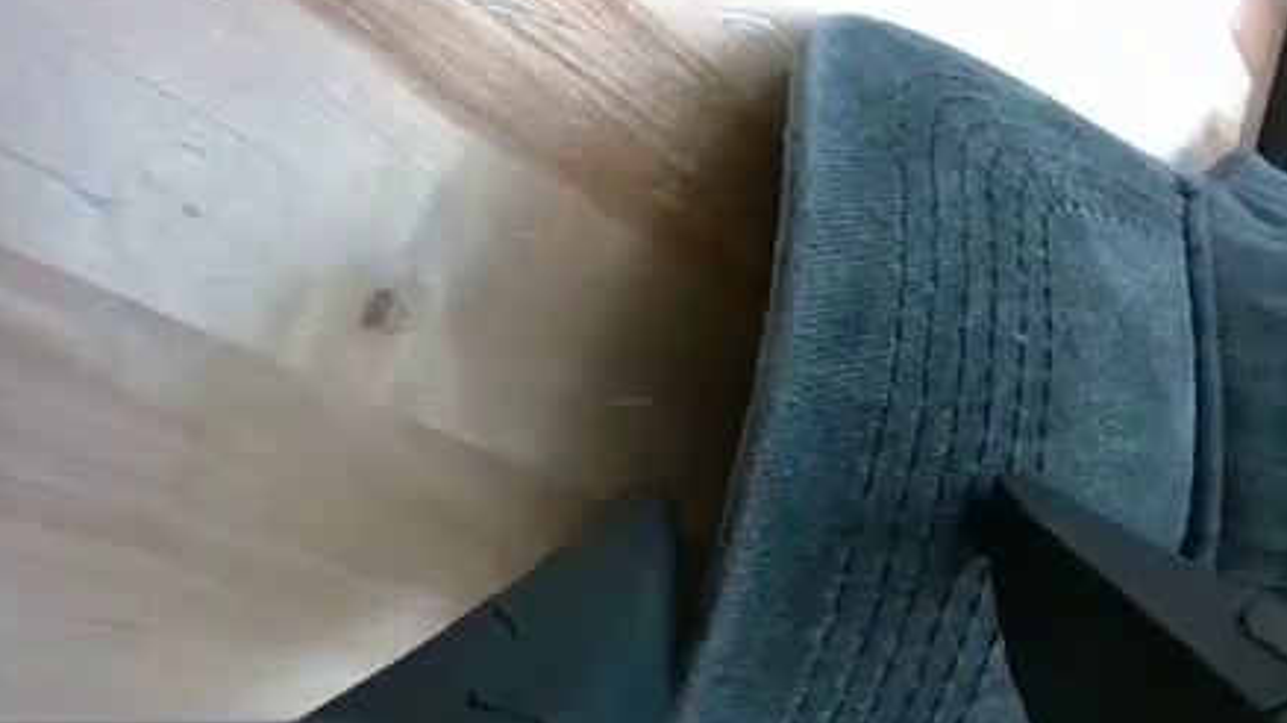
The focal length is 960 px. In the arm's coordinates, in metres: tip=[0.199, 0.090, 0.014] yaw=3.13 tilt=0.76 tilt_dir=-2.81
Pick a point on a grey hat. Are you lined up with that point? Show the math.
Grey hat: at (1009, 401)
Spot straight below the gripper: (855, 525)
Error right in the image ≈ 0.015 m
Error up in the image ≈ 0.014 m
Image right, in the arm's axes = (cos(yaw), sin(yaw)) = (cos(3.13), sin(3.13)) = (-1.000, 0.012)
Image up, in the arm's axes = (-sin(yaw), cos(yaw)) = (-0.012, -1.000)
Move = error right · image right + error up · image up = 0.015 · (-1.000, 0.012) + 0.014 · (-0.012, -1.000) = (-0.015, -0.014) m
New position = tip + move = (0.199, 0.090) + (-0.015, -0.014) = (0.184, 0.076) m
Length of the move = √((-0.015)² + (-0.014)²) = 0.021 m
Lined up (within 0.02 m)? 0.021 ≥ 0.02, so no
